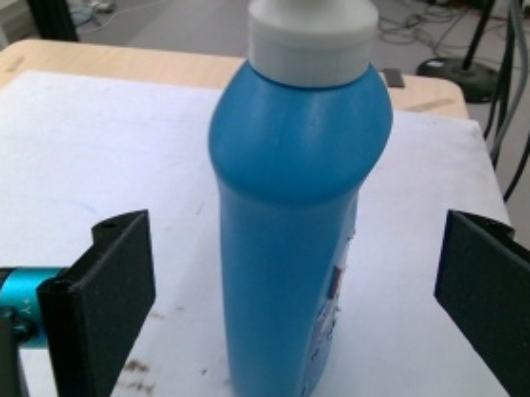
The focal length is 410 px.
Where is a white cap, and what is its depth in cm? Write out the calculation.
Location: (312, 35)
Edge pixels: (249, 43), (371, 43)
Size in pixels = 371 − 249 = 122 px
Actual size ≈ 3.0 cm
Distance = focal length × actual size / size in pixels = 410 × 3.0 / 122 = 10.1 cm
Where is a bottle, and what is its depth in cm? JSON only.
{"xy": [301, 126], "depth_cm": 10.4}
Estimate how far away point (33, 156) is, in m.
0.36
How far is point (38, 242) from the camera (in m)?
0.29
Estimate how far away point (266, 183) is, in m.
0.11
